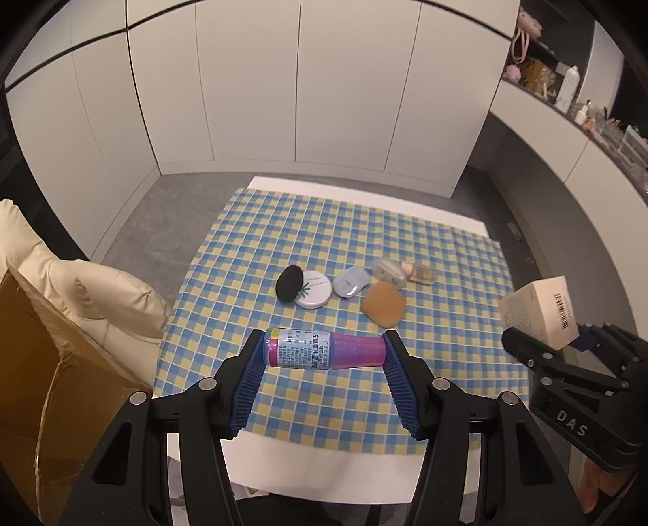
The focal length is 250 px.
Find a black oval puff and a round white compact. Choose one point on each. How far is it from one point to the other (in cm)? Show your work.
Black oval puff: at (288, 283), depth ≈ 33.6 cm
Round white compact: at (312, 289), depth ≈ 34.8 cm
Difference in the image plane ≈ 3.3 cm
Depth difference = 34.8 - 33.6 = 1.2 cm
Straight-line distance = √(difference in the image plane² + depth difference²) = √(3.3² + 1.2²) = 3.5 cm
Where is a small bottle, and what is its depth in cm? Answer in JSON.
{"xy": [320, 348], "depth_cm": 10.5}
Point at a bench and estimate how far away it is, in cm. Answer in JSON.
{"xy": [357, 478], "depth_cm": 22.1}
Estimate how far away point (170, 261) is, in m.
0.963
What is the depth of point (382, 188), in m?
1.370
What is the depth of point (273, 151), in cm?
125.0
